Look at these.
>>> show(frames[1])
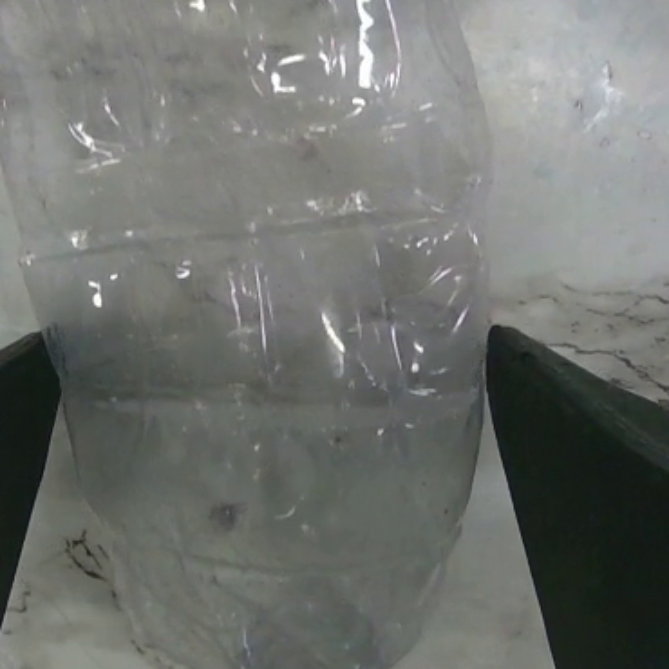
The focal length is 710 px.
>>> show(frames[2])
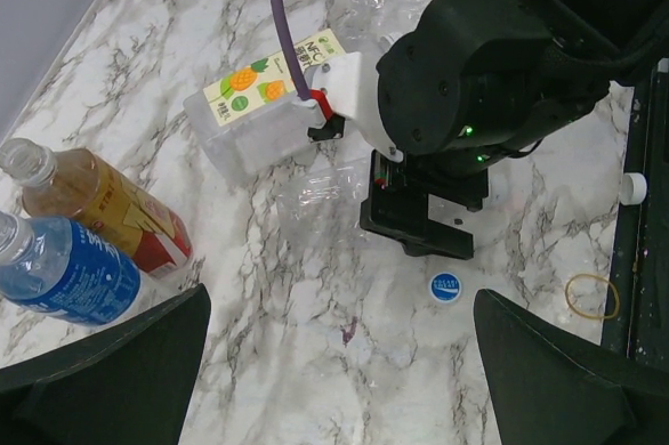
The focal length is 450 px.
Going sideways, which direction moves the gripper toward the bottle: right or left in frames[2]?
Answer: left
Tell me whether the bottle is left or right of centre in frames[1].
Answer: left
